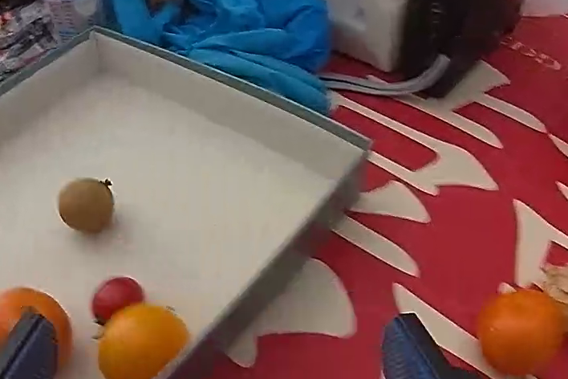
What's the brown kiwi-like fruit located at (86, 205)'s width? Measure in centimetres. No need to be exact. 3 centimetres.
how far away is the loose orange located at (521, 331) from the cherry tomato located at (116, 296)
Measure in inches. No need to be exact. 6 inches.
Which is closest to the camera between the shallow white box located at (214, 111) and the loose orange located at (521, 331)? The loose orange.
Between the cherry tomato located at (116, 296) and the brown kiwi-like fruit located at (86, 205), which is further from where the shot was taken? The brown kiwi-like fruit.
